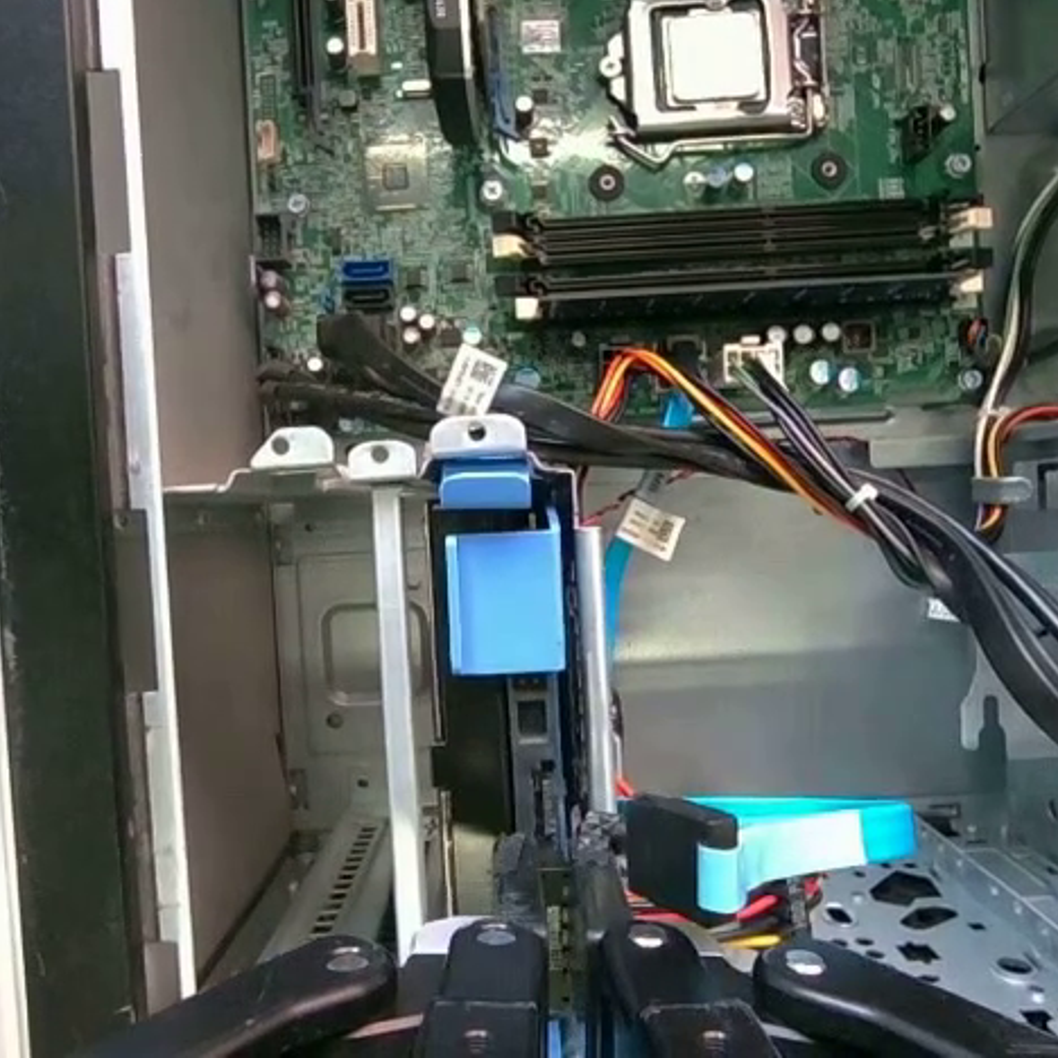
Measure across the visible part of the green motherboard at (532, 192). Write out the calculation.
Actual size ≈ 24.4 cm
Opposite edges: (254, 192), (977, 192)
Size in pixels = 977 − 254 = 723 px
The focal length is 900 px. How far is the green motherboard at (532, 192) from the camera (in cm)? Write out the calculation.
Distance = focal length × actual size / size in pixels = 900 × 24.4 / 723 = 30.4 cm
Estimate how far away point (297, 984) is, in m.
0.098
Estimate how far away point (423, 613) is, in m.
0.171
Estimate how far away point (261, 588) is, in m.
0.302
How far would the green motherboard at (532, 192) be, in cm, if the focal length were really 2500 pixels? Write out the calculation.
Distance = focal length × actual size / size in pixels = 2500 × 24.4 / 723 = 84.4 cm
